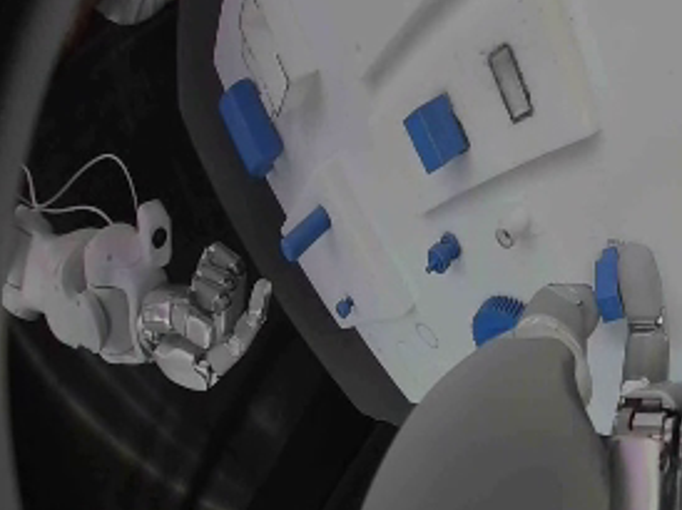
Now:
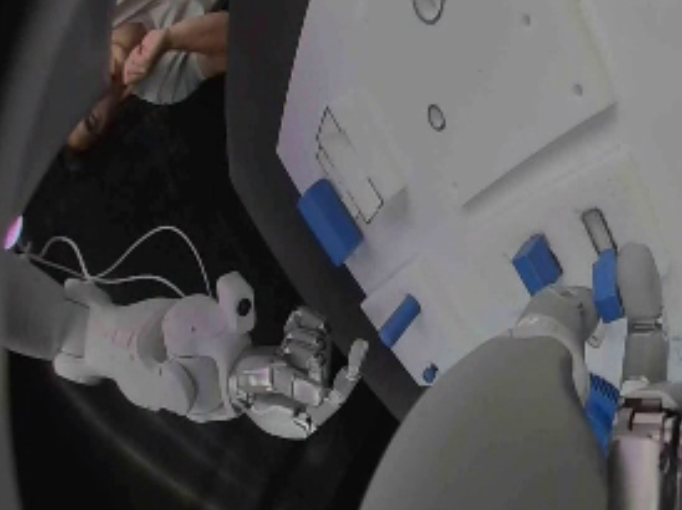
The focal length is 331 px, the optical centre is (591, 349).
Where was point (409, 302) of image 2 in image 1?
[318, 213]
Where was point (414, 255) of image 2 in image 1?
[327, 157]
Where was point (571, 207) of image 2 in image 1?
[477, 50]
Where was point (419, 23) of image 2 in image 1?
out of view
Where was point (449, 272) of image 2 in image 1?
[359, 173]
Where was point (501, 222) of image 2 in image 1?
[403, 87]
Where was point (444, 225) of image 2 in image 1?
[353, 110]
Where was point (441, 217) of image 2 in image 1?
[351, 101]
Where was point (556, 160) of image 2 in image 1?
out of view
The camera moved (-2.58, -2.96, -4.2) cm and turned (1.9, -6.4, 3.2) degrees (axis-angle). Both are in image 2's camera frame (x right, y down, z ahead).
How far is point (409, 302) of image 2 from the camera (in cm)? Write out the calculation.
Match in image 1: (318, 213)
Lens distortion: too large to triangulate
Depth by eye ≈ 24.2 cm
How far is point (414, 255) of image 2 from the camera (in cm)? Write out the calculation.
Match in image 1: (327, 157)
Lens distortion: too large to triangulate
Depth by eye ≈ 23.3 cm
